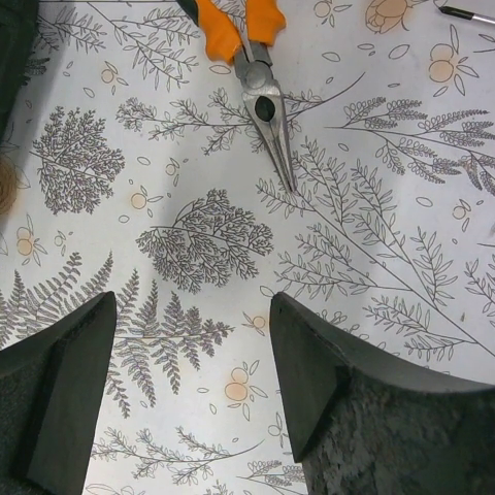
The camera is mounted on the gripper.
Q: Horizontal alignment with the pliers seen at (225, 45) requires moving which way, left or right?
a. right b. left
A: a
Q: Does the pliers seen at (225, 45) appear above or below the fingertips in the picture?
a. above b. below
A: a
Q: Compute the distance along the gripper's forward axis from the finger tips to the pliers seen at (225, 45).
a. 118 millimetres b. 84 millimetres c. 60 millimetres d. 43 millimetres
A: a
